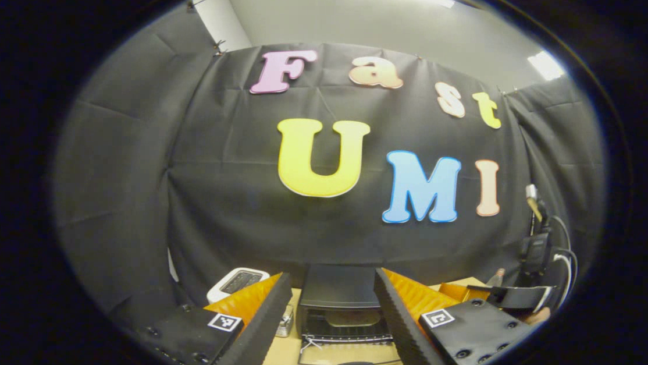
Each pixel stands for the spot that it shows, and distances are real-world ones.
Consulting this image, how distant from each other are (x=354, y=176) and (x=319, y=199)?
160mm

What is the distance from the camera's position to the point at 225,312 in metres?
0.068

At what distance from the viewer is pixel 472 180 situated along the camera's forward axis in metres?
0.660

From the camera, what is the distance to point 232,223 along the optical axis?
650 mm

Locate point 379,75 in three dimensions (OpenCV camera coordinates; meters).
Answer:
(0.260, -0.581, 0.724)

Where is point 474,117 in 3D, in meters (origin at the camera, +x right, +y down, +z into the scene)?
(0.807, -0.415, 0.694)

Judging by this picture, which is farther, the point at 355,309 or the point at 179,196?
the point at 179,196

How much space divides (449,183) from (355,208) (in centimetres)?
43.0

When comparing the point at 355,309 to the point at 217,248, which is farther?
the point at 217,248

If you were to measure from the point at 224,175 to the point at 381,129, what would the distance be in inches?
25.76

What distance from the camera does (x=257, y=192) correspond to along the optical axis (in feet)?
2.169

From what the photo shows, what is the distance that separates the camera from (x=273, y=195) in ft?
2.176

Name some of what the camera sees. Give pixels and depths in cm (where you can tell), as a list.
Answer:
- white toaster (237, 282): 42.6 cm
- door handle (352, 364)

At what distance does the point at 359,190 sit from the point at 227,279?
1.857 feet

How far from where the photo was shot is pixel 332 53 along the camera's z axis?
739 millimetres

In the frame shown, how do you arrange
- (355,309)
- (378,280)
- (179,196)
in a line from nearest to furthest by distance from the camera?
(378,280)
(355,309)
(179,196)

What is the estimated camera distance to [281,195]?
0.664 metres

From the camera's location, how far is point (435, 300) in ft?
0.242
